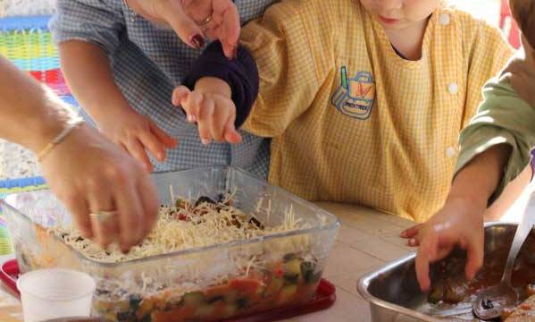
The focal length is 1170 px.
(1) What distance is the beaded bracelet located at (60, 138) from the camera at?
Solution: 115.0 centimeters
